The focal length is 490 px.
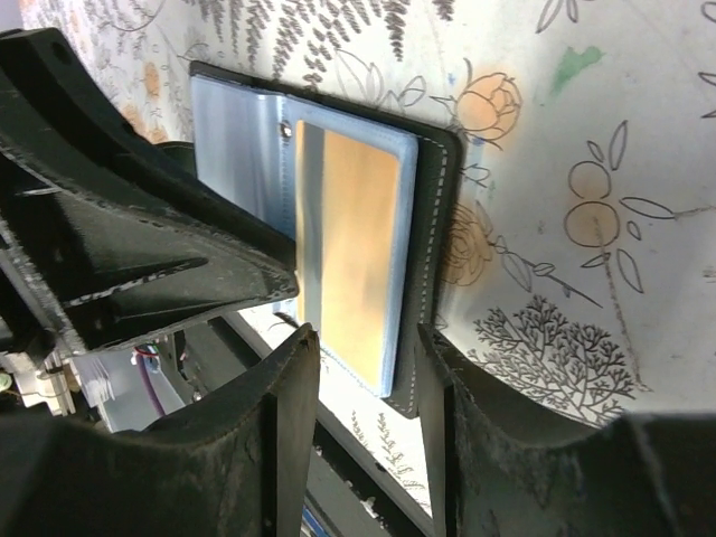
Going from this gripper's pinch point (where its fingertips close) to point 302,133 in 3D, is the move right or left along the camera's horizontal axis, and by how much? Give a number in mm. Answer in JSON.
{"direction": "left", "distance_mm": 22}

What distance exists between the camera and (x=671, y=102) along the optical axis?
9.2cm

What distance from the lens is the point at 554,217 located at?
0.382ft

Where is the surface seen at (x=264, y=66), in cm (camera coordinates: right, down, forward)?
(-3.6, -7.8, 18.8)

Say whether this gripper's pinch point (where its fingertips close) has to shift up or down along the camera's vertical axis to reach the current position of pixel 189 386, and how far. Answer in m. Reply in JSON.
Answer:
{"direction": "down", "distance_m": 0.071}

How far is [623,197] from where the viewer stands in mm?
103

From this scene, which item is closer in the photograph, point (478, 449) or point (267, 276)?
point (478, 449)

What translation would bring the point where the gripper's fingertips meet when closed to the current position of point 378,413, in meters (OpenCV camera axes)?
(0.006, 0.040, 0.049)

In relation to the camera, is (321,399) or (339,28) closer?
(339,28)

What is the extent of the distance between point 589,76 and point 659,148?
21 millimetres

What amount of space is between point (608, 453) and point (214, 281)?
16.0cm

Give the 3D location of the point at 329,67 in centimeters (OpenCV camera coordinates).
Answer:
(-0.9, -6.7, 16.1)

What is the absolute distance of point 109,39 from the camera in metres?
0.30

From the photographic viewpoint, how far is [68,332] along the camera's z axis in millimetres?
168

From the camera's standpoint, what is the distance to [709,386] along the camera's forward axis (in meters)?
0.10

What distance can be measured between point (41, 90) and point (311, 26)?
9.3 cm

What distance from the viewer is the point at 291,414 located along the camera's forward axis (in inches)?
3.77

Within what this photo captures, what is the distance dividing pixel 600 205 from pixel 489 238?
32 millimetres

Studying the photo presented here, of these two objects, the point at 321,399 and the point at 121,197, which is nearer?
the point at 121,197

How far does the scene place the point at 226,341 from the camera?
30.1cm

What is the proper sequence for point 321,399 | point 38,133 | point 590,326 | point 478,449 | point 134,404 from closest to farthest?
point 478,449, point 590,326, point 38,133, point 321,399, point 134,404

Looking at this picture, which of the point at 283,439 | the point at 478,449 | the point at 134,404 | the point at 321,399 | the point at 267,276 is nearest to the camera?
the point at 478,449

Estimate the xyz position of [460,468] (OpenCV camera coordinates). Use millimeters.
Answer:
(16, 32, 76)

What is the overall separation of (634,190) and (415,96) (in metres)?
0.07

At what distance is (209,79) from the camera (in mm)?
214

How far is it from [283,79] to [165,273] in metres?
0.08

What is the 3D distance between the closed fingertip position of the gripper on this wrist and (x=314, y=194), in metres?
0.06
